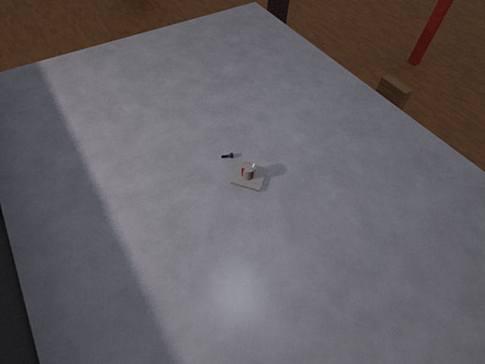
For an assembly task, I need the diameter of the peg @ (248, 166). 1.3 inches
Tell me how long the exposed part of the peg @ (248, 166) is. 1.2 inches
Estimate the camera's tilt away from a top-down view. 36 deg
